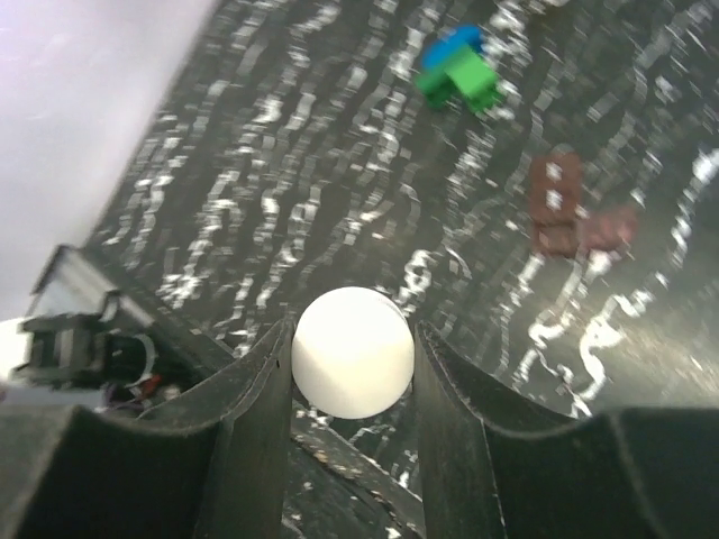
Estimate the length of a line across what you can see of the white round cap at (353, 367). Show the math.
True size: about 4.0 cm
Edges: (353, 288), (353, 418)
Size in the image = 418 - 288 = 130 px
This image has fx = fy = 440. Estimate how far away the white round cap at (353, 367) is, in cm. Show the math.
Depth = focal length * true size / size in the image = 440 * 4.0 / 130 = 13.5 cm
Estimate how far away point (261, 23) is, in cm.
64.6
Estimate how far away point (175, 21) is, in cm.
72.7
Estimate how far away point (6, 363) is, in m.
0.43
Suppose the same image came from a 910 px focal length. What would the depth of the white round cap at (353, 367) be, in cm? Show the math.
Depth = focal length * true size / size in the image = 910 * 4.0 / 130 = 28.0 cm
